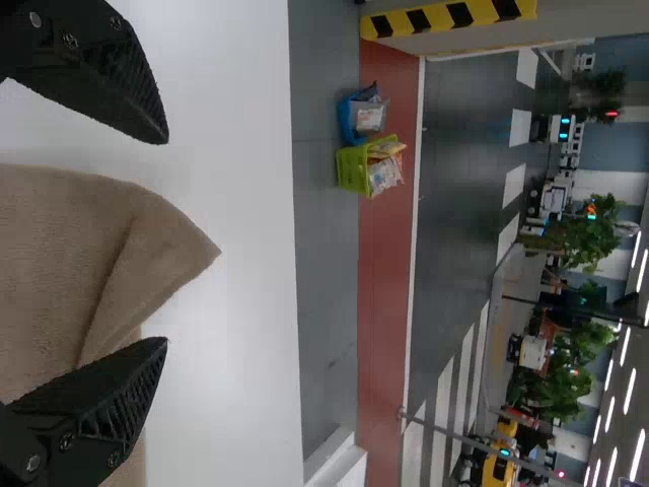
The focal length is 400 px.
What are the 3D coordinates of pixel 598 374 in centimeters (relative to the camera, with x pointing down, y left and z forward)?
(417.7, -848.0, 1215.5)

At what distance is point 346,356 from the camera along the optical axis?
240.5 centimetres

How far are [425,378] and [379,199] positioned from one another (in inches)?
88.90

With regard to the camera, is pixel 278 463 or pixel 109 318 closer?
pixel 109 318

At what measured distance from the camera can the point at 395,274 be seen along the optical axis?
2878mm

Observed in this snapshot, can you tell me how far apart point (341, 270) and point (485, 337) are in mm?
5055

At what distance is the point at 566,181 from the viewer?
1263.8 cm

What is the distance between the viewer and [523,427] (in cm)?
875.3

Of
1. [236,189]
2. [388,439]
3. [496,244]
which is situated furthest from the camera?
[496,244]

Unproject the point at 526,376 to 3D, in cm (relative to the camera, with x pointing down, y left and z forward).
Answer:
(339.7, -501.6, 976.6)

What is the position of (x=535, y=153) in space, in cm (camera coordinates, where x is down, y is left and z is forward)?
(-181.8, -448.6, 836.8)

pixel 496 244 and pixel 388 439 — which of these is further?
pixel 496 244

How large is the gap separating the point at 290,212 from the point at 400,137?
2.315m

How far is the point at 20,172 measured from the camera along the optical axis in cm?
22.9

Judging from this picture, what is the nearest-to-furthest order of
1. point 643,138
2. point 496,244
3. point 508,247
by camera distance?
point 496,244
point 508,247
point 643,138

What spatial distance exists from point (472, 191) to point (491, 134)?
909 millimetres

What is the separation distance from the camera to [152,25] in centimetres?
28.4

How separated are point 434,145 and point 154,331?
3.122 metres

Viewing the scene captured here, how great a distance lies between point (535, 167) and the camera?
869.8cm

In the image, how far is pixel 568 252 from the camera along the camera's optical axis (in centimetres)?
766.2

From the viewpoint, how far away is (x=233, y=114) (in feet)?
1.168

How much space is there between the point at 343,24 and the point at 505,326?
719.5 centimetres

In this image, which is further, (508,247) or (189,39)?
(508,247)
